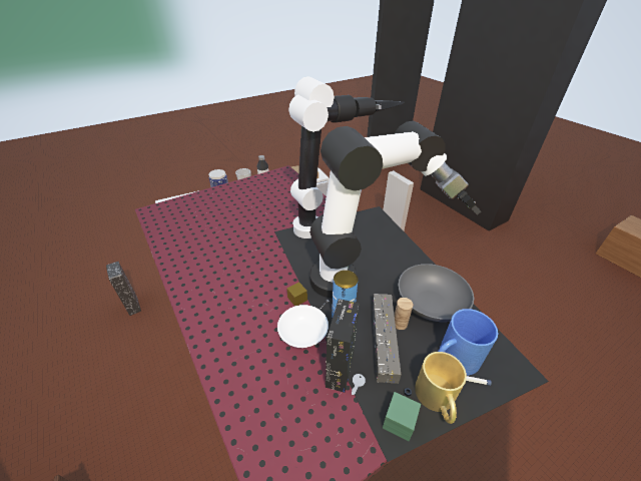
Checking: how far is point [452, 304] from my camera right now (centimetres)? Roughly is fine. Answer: 83 centimetres
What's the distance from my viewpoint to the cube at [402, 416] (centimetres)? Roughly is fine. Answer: 58 centimetres
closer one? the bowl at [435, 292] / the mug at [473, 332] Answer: the mug
